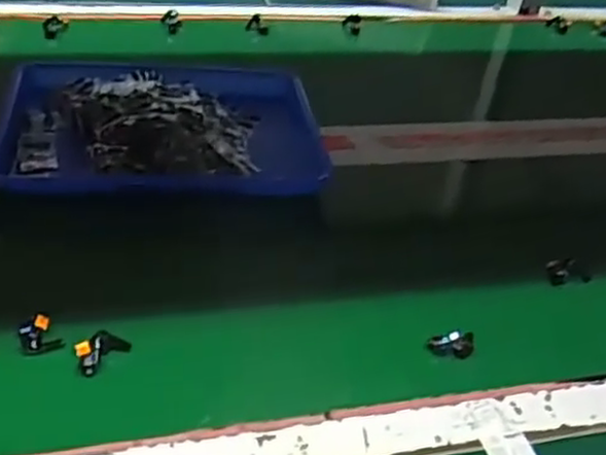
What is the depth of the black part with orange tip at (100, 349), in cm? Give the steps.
Edges: (81, 373), (129, 341)
True size ~ 4.3 cm
Size in pixels = sqrt((129 - 81)**2 + (373 - 341)**2) = 58 px
Focal length ~ 760 px
Depth = focal length * true size / size in pixels = 760 * 4.3 / 58 = 56.3 cm
